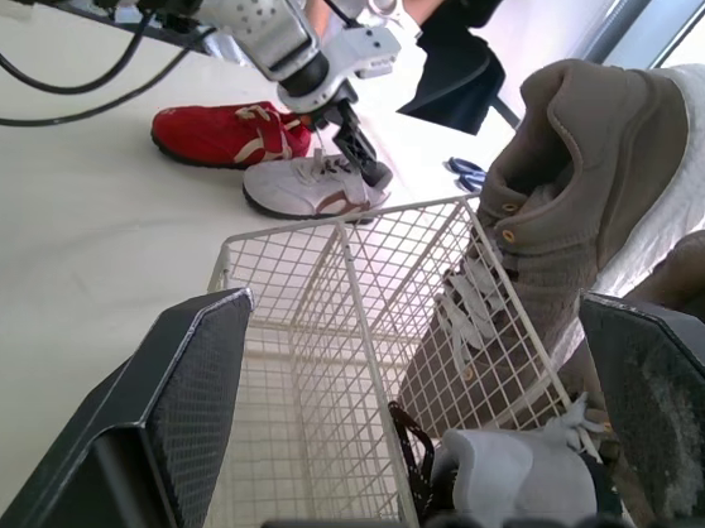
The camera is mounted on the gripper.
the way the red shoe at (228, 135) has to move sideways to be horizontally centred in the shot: right.
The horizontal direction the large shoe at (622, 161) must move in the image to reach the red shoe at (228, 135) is left.
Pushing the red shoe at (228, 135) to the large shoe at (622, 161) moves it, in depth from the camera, closer
